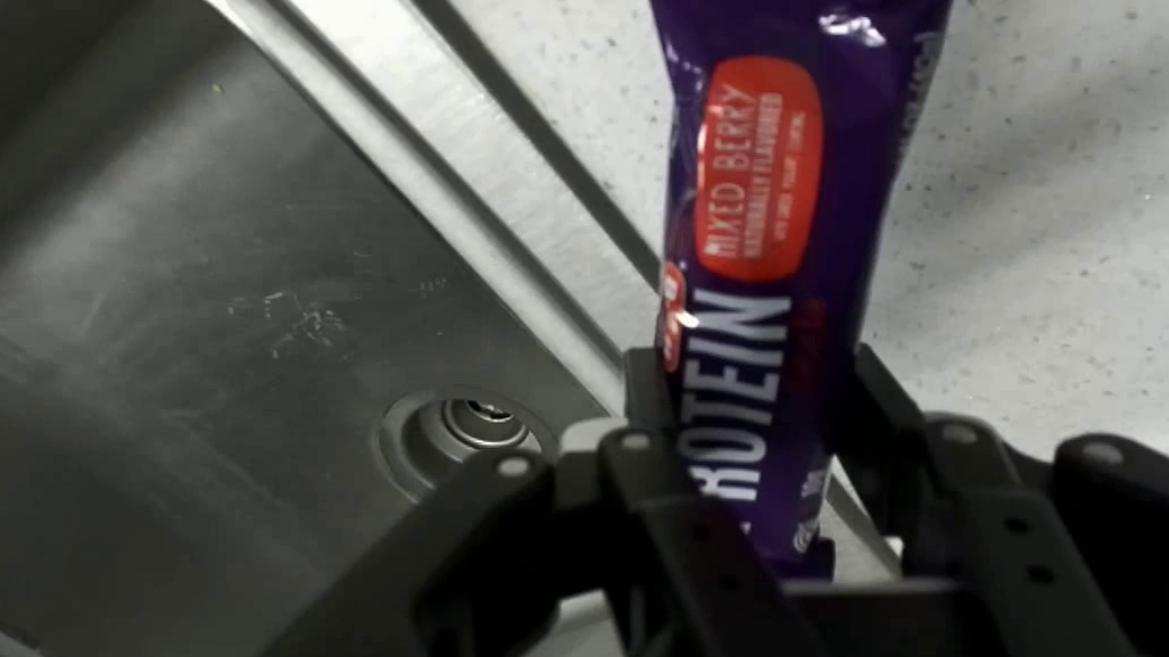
Sliding the round drain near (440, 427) over to the red label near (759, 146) would move it in the image in this vertical direction: up.
Compared with the red label, the round drain sits to the left in the photo.
In distance from the camera, the red label compared with the round drain is closer.
